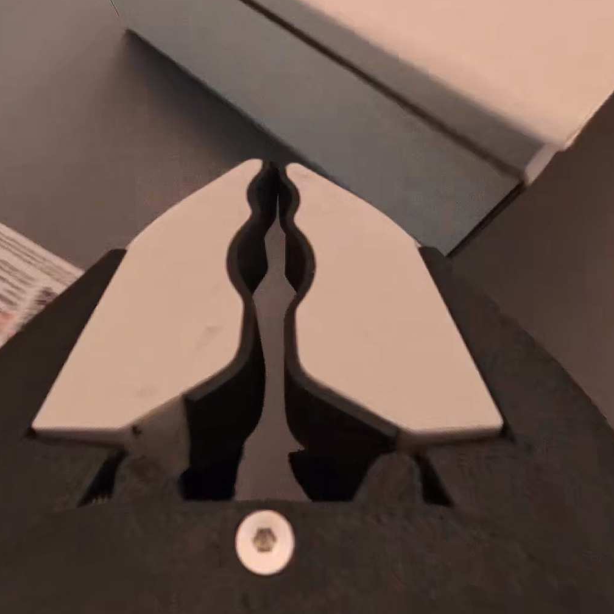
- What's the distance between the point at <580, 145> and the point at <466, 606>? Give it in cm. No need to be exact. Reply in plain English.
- The segment joining the point at <580, 145> and the point at <466, 606> has a length of 26 centimeters.
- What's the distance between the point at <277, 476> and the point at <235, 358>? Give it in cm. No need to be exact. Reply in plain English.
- The segment joining the point at <277, 476> and the point at <235, 358> has a length of 17 centimeters.
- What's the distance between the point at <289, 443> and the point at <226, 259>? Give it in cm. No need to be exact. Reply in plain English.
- The segment joining the point at <289, 443> and the point at <226, 259> has a length of 16 centimeters.
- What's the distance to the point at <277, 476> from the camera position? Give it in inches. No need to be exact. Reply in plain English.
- The point at <277, 476> sits 9 inches from the camera.
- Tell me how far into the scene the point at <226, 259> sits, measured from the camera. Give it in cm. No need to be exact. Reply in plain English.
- In this image, the depth of the point at <226, 259> is roughly 9 centimeters.
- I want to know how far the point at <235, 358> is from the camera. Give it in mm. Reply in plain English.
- Looking through the camera, the point at <235, 358> is about 76 millimeters away.
